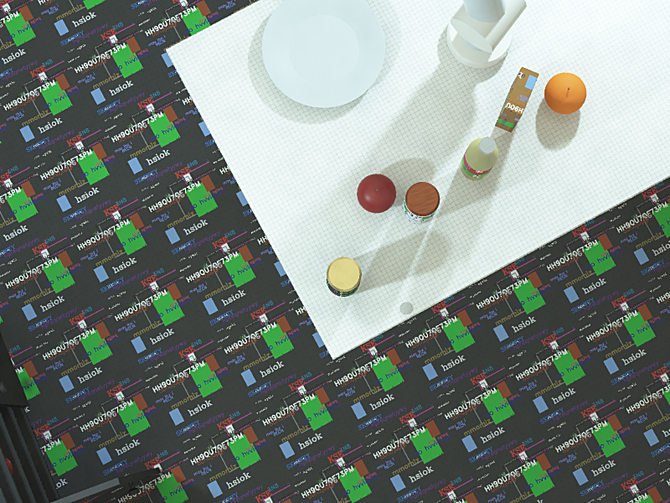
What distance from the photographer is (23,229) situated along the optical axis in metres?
3.921

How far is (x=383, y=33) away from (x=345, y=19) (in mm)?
83

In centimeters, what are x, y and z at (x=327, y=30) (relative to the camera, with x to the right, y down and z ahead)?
(-1.6, -43.8, 311.4)

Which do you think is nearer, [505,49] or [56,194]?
[505,49]

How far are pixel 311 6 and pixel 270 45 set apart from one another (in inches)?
4.54

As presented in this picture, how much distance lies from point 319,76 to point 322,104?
0.063 metres

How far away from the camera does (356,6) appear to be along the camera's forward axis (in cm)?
310.5

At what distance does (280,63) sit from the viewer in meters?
3.099

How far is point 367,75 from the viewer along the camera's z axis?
10.144 feet

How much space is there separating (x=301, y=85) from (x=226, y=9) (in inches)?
37.72

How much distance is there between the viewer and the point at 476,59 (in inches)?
121.19

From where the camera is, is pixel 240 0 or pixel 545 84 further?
pixel 240 0

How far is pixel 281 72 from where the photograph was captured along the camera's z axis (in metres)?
3.094

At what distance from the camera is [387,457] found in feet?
12.681

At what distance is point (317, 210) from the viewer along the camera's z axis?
3.078 m

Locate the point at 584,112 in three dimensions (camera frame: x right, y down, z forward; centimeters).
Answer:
(49.5, -27.4, 310.4)
